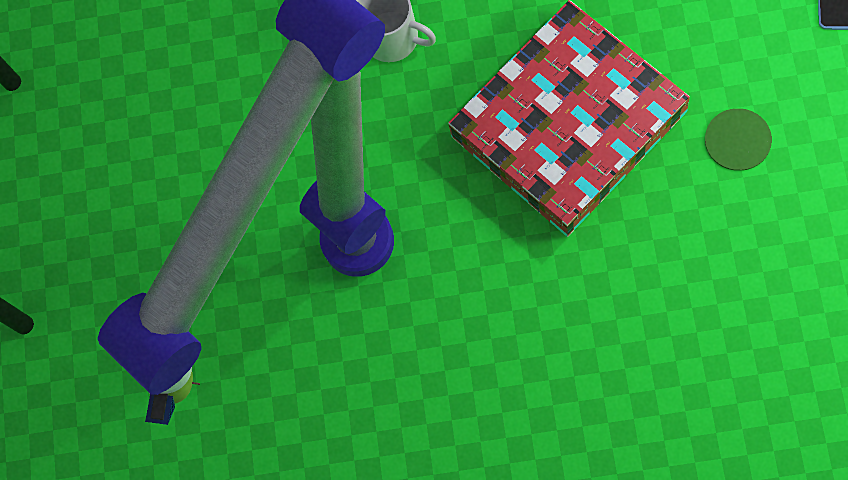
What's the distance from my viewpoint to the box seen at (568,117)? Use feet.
about 6.6 feet
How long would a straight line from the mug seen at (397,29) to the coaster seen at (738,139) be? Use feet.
about 1.7 feet
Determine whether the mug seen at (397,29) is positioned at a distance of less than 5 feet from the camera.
no
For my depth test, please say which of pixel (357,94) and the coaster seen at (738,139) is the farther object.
the coaster seen at (738,139)
